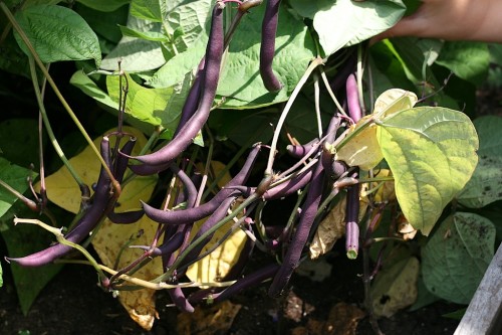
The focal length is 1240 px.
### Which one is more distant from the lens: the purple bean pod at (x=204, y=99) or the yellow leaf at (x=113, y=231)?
The yellow leaf

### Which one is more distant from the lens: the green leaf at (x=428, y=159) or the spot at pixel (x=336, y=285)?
The spot at pixel (x=336, y=285)

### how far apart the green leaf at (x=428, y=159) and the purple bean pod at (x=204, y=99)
163 millimeters

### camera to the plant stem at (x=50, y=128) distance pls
916 millimeters

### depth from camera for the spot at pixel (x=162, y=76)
936 millimeters

